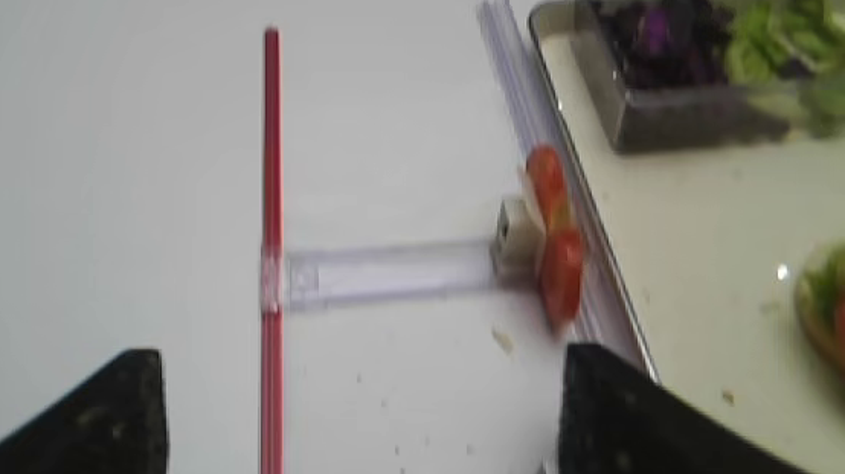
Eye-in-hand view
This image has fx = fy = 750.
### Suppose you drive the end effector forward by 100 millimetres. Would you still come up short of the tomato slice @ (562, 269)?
Yes.

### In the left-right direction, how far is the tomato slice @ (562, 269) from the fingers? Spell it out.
Right ninety-nine millimetres.

